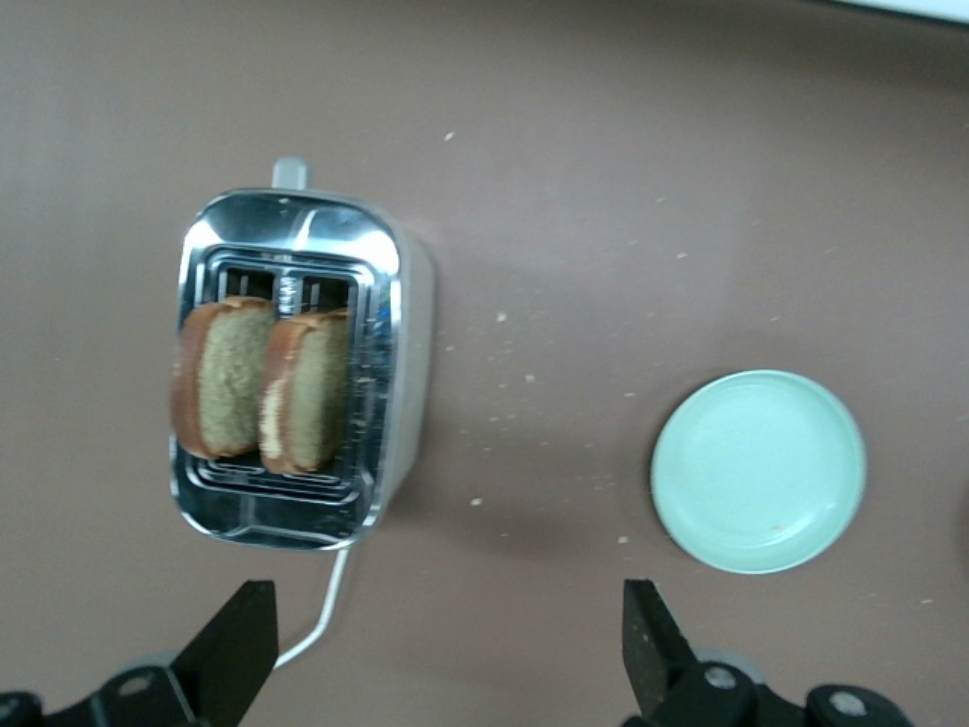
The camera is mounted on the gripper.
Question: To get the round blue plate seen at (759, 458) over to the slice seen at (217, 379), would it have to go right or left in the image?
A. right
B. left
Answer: B.

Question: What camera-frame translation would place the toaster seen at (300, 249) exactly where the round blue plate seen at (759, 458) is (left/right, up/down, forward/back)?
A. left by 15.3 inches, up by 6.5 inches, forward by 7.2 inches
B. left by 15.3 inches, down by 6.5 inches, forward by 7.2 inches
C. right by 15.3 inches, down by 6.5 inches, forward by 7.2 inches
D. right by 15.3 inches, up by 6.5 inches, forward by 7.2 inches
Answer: C.

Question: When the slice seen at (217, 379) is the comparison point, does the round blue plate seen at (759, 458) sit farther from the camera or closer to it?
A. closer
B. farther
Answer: B.

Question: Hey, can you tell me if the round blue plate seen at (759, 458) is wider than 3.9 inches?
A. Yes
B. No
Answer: A.

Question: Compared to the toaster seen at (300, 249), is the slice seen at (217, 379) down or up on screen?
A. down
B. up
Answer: A.

